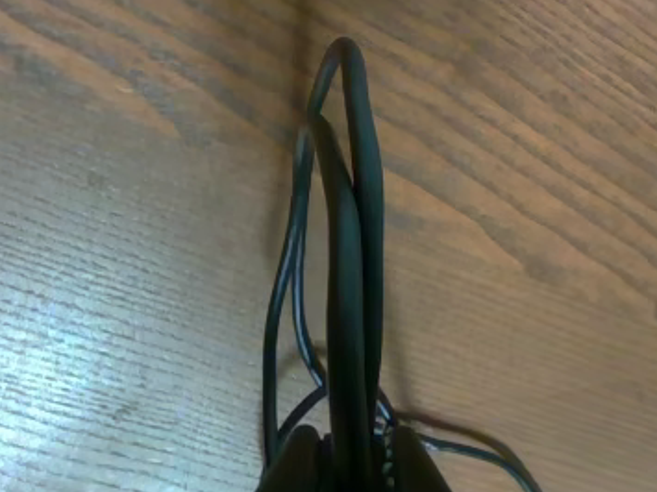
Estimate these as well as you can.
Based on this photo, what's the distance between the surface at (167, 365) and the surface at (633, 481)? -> 25.2 cm.
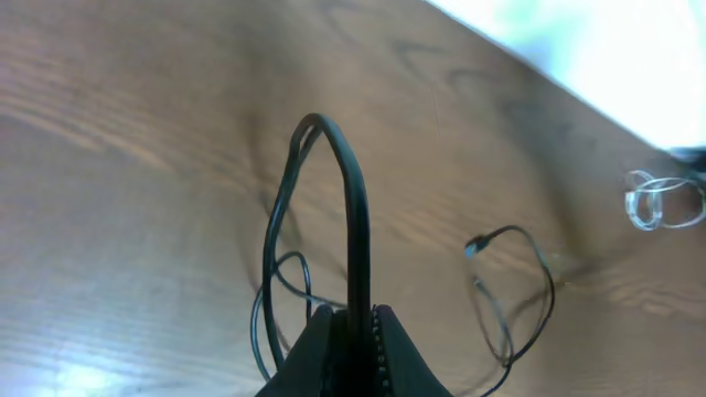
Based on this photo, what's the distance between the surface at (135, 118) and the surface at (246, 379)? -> 27.1 cm.
